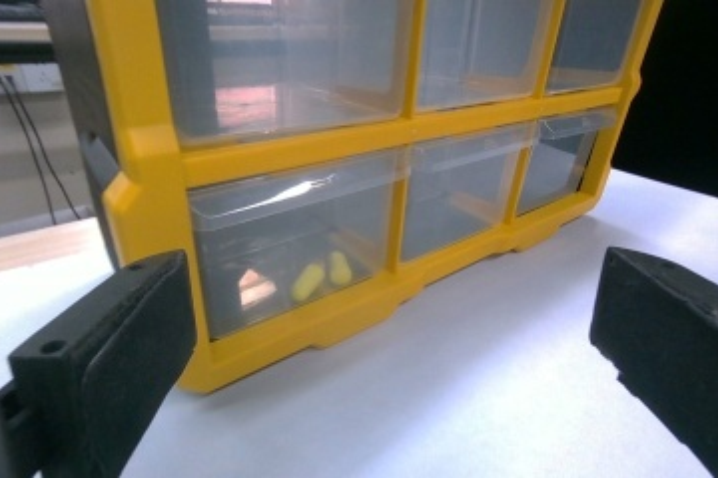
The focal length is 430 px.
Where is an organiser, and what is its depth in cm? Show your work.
Position in the image: (561, 150)
Edges: (529, 210), (580, 113)
Apparent size = sqrt((580 - 529)^2 + (210 - 113)^2) = 110 px
True size ≈ 8.3 cm
Distance from the camera = focal length * true size / apparent size = 430 * 8.3 / 110 = 32.4 cm
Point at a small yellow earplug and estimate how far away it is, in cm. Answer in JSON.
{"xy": [312, 275], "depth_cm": 22.9}
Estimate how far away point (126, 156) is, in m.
0.140
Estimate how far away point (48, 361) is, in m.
0.056
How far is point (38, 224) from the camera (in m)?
1.175
